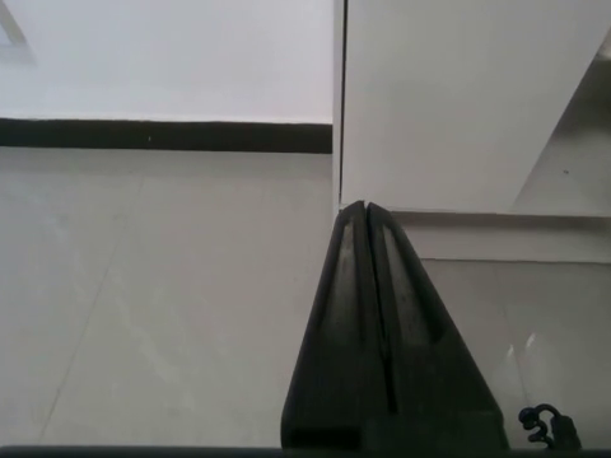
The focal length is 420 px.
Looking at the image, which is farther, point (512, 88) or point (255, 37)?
point (255, 37)

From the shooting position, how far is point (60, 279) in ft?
2.51

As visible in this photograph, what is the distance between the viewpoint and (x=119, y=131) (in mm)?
910

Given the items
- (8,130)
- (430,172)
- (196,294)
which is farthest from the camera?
(8,130)

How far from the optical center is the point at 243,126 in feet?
2.90

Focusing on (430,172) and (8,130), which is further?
(8,130)

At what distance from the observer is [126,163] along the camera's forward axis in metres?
0.92

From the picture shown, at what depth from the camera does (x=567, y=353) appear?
0.65 m

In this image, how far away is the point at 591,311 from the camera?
0.69 meters

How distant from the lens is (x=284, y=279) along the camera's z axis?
0.75 metres

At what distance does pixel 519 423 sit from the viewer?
1.980 feet

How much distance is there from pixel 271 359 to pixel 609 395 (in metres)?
0.53

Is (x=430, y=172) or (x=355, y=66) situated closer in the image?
(x=355, y=66)

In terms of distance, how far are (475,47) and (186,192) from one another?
620 millimetres

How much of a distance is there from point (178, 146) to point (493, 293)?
71.0 cm

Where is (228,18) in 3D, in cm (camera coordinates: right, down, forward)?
(-13.2, -36.0, 72.1)

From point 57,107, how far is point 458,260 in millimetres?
863

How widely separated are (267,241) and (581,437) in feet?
1.95

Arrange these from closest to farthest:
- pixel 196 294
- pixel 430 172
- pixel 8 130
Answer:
pixel 430 172 < pixel 196 294 < pixel 8 130

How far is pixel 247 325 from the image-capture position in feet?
2.30

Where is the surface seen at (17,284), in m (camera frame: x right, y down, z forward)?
(-0.514, 0.099, 0.765)

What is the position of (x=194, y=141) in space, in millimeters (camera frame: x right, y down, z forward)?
(-241, -189, 919)

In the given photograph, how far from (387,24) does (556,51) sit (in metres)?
0.18
